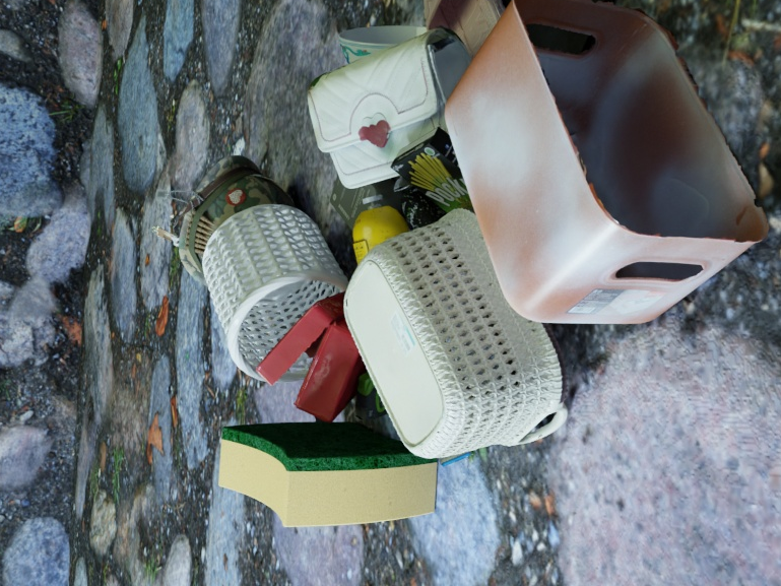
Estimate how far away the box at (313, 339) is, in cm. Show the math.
Edge pixels: (344, 295), (266, 381)
Physical size across the line of sight ≈ 14.8 cm
Size in pixels = √((344 - 266)² + (381 - 295)²) = 116 px
Focal length ≈ 930 px
Depth = focal length · physical size / size in pixels = 930 · 14.8 / 116 = 118.7 cm
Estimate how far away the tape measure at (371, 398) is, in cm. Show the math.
Edge pixels: (361, 373), (380, 417)
Physical size across the line of sight ≈ 6.2 cm
Size in pixels = √((380 - 361)² + (417 - 373)²) = 48 px
Depth = focal length · physical size / size in pixels = 930 · 6.2 / 48 = 120.1 cm
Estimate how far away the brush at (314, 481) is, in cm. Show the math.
Edge pixels: (218, 475), (437, 475)
Physical size across the line of sight ≈ 27.4 cm
Size in pixels = 437 - 218 = 219 px
Depth = focal length · physical size / size in pixels = 930 · 27.4 / 219 = 116.4 cm
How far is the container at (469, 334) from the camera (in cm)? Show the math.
Edge pixels: (402, 233), (508, 446)
Physical size across the line of sight ≈ 24.2 cm
Size in pixels = √((508 - 402)² + (446 - 233)²) = 238 px
Depth = focal length · physical size / size in pixels = 930 · 24.2 / 238 = 94.6 cm
